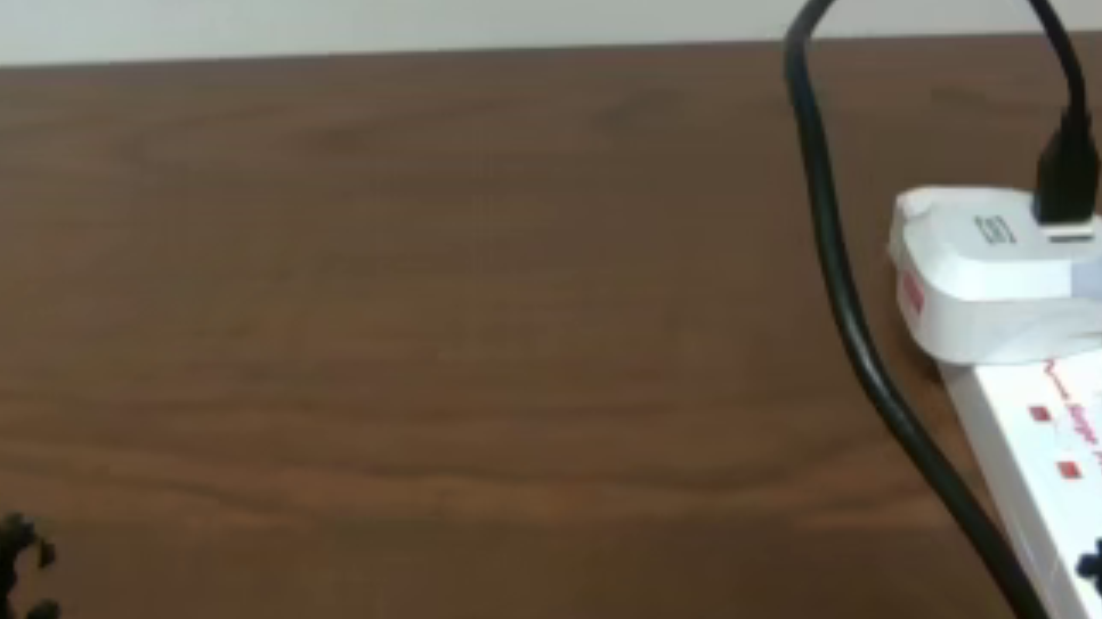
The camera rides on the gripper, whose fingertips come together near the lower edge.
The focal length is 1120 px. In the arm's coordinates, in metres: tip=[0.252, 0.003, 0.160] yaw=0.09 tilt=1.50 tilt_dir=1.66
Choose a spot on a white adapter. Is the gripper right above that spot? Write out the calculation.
White adapter: at (1021, 292)
Going straight down, the gripper lands: below the picture
Gap right in the picture ≈ 0.136 m
Gap up in the picture ≈ 0.212 m
Picture right, in the arm's axes = (cos(yaw), sin(yaw)) = (cos(0.09), sin(0.09)) = (0.996, 0.090)
Picture up, in the arm's axes = (-sin(yaw), cos(yaw)) = (-0.090, 0.996)
Move = gap right × picture right + gap up × picture up = 0.136 × (0.996, 0.090) + 0.212 × (-0.090, 0.996) = (0.116, 0.223) m
Target = tip + move = (0.252, 0.003) + (0.116, 0.223) = (0.368, 0.226) m
Length of the move = √(0.116² + 0.223²) = 0.251 m
Lined up (within 0.02 m)? 0.251 ≥ 0.02, so no
